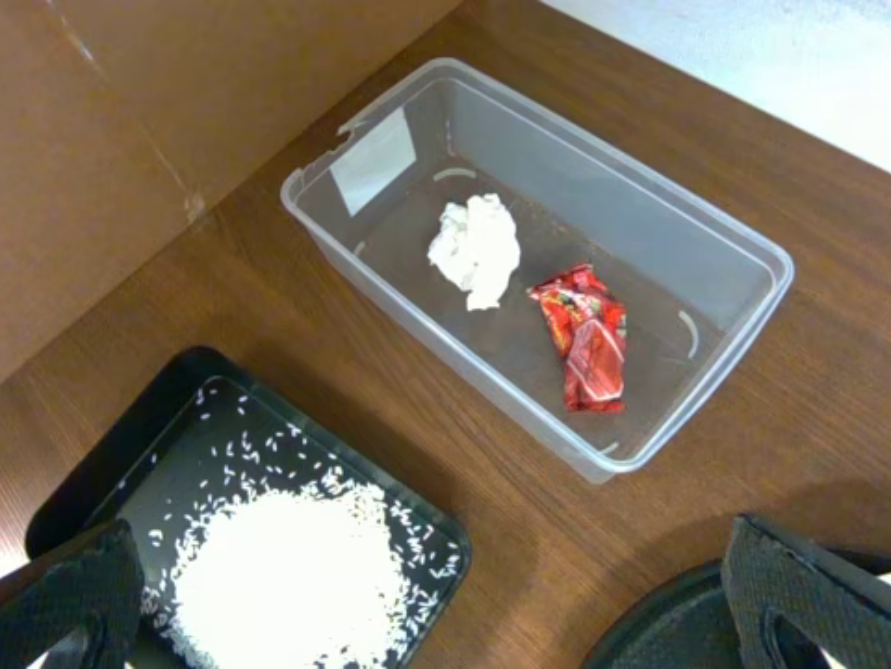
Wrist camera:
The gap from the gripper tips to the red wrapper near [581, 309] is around 36.6cm.
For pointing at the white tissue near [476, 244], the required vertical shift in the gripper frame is down.
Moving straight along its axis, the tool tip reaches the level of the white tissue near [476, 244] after 39.6cm.
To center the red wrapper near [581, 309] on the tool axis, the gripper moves 10.4cm to the right and 10.5cm down.
